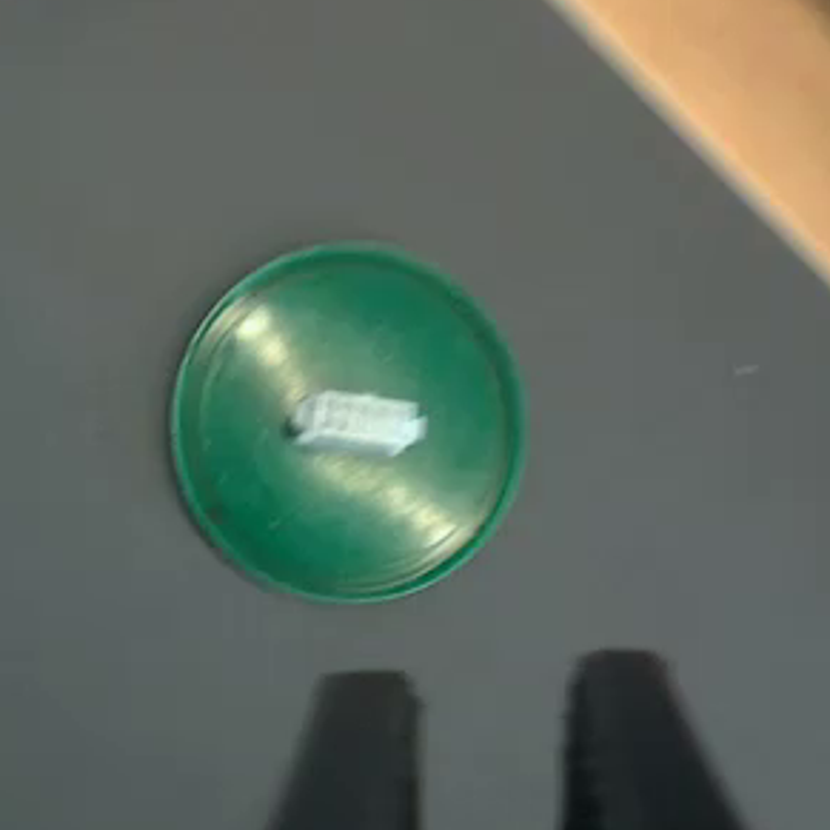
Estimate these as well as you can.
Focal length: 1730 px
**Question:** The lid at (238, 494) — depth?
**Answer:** 0.404 metres

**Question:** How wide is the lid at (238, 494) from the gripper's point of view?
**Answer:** 0.085 metres

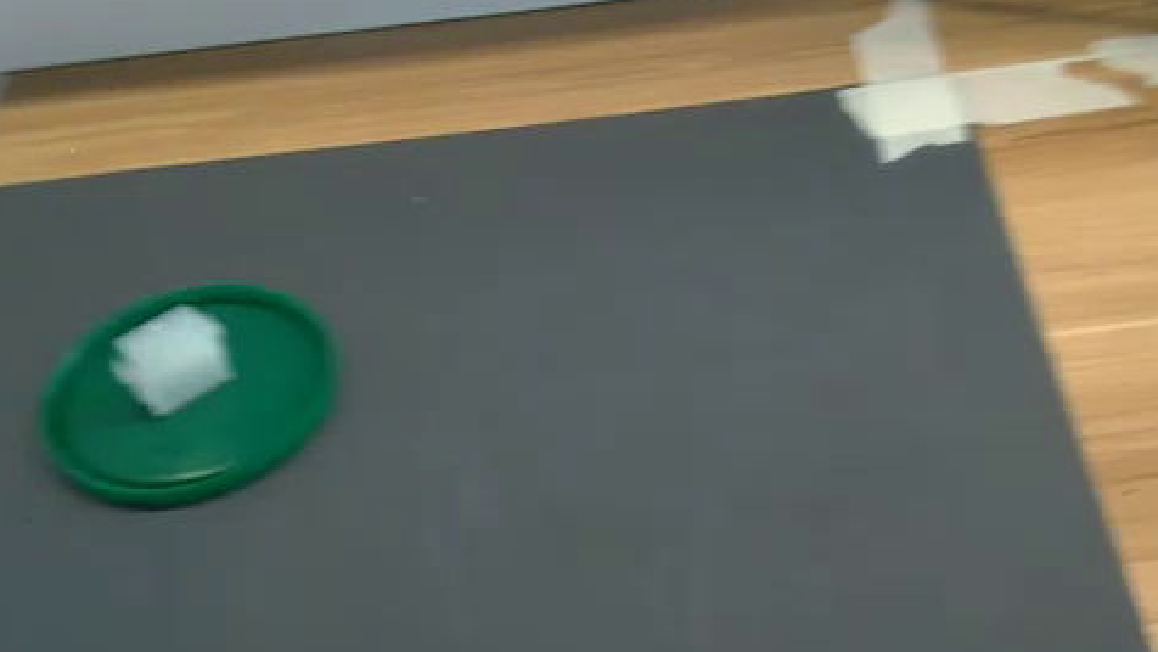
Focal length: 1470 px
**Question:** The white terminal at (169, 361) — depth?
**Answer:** 0.445 metres

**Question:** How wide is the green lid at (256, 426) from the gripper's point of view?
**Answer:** 0.089 metres

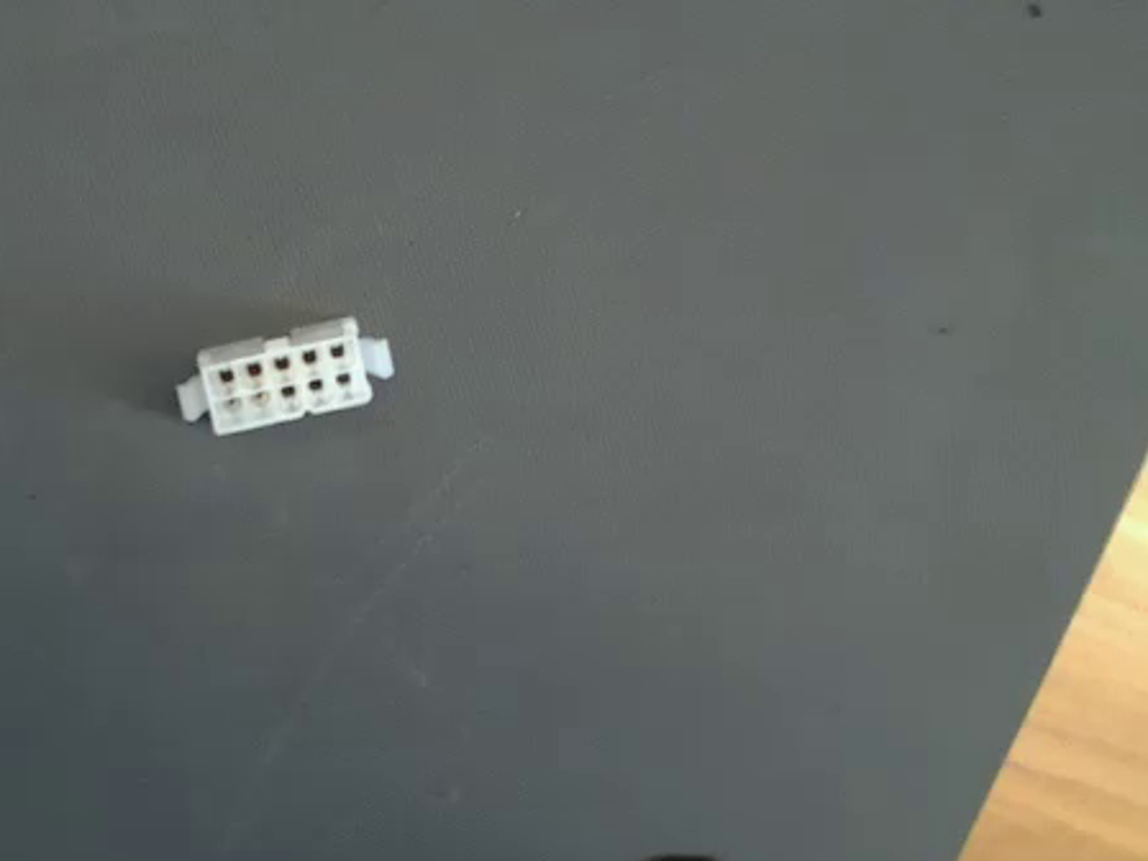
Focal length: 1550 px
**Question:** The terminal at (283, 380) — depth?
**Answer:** 0.225 metres

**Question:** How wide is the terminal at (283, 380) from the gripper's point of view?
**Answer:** 0.012 metres

